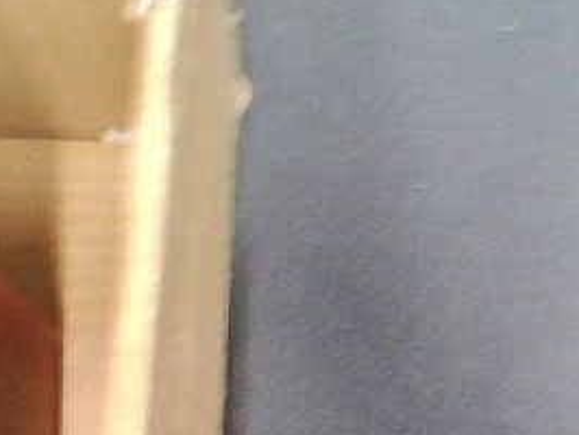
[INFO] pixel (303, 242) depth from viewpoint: 15 inches
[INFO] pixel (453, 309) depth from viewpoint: 15 inches
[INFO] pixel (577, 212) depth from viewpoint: 15 inches
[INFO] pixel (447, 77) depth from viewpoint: 16 inches
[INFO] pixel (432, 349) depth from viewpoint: 15 inches
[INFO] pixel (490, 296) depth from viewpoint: 15 inches
